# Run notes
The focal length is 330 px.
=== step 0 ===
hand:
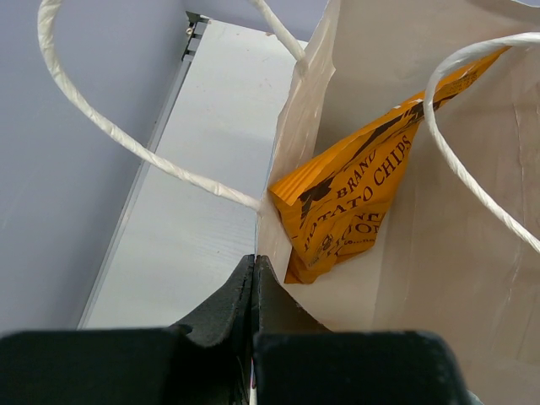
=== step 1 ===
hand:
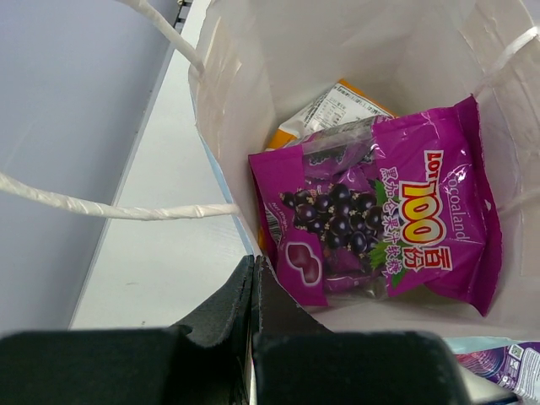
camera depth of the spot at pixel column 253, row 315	3.3 inches
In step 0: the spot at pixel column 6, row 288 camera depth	12.2 inches
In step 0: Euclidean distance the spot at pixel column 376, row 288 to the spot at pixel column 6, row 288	14.5 inches
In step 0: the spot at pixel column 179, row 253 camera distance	15.6 inches
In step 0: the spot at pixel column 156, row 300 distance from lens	15.1 inches
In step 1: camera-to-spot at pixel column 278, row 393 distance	1.2 inches
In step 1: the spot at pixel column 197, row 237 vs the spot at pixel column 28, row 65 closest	the spot at pixel column 28, row 65
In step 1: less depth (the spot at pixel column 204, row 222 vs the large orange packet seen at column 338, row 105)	the large orange packet seen at column 338, row 105
